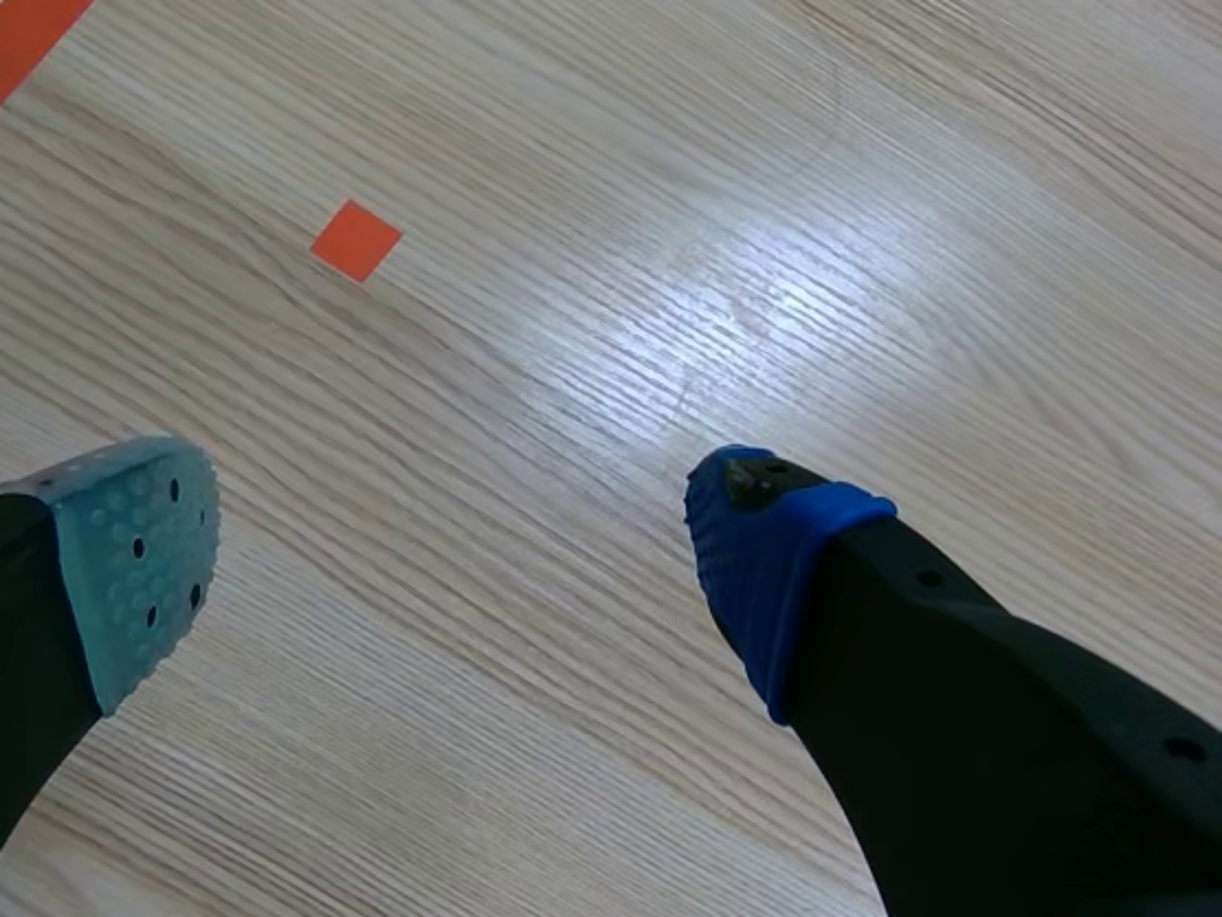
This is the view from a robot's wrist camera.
Measured across, the small orange-red square near (354,242) comes to 1.9 cm.
